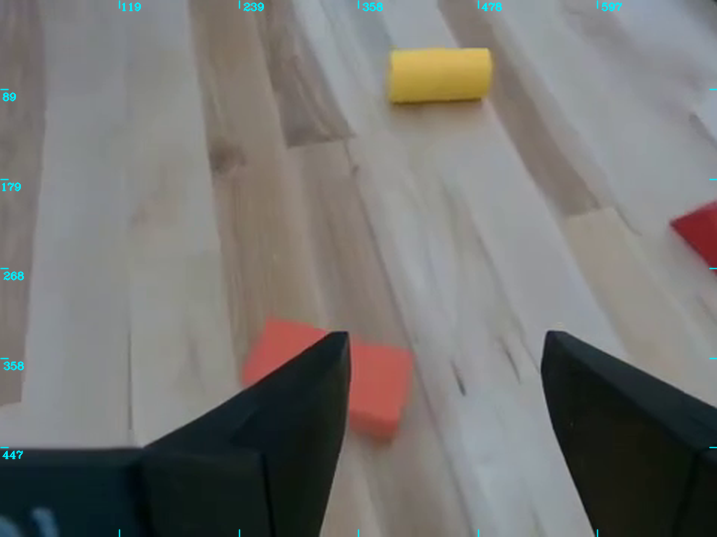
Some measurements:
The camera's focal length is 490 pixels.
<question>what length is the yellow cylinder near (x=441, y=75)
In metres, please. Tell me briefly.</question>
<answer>Around 0.062 m, longest side.</answer>
